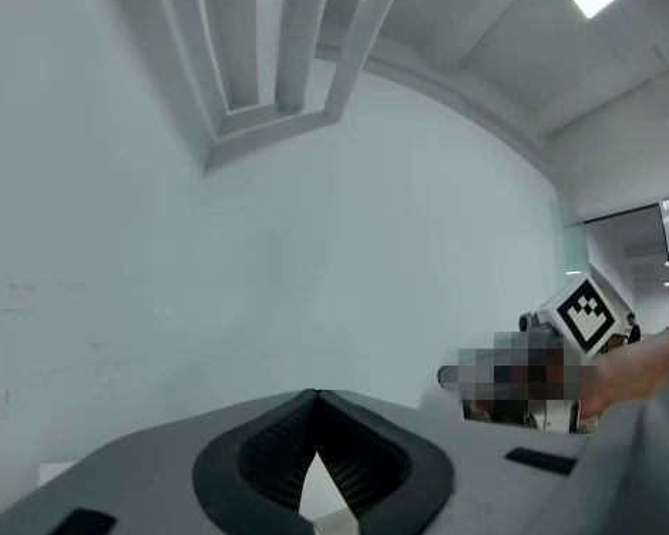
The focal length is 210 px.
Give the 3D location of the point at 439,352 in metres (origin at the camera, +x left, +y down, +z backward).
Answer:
(-0.504, 0.394, -0.932)

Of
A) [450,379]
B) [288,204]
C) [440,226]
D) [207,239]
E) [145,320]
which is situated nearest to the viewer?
[450,379]

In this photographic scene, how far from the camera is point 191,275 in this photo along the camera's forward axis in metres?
0.716

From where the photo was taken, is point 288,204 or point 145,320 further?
point 288,204

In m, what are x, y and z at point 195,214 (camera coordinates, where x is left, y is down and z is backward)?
(0.549, -0.224, -0.752)

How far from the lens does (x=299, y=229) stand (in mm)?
847

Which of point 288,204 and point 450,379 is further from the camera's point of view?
point 288,204

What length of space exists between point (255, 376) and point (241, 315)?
245 millimetres

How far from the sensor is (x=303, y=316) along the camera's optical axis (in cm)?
80.2

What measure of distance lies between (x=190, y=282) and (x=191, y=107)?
0.631m

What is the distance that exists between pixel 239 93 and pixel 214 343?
44.10 inches

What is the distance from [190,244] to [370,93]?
1243 mm

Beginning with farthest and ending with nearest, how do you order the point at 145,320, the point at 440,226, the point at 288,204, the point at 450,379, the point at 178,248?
1. the point at 440,226
2. the point at 288,204
3. the point at 178,248
4. the point at 145,320
5. the point at 450,379

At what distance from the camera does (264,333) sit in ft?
2.479

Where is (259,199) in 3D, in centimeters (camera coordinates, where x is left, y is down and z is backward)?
(29.8, -27.9, -82.5)

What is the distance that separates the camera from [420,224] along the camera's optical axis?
3.261 ft

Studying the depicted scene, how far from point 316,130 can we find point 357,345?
0.991 metres

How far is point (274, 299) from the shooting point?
78.4 cm

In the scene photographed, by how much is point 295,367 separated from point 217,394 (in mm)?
330

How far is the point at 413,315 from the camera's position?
3.015ft

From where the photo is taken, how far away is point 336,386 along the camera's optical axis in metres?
0.790

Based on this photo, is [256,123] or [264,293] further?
[256,123]

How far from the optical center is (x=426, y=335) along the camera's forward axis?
0.924 metres
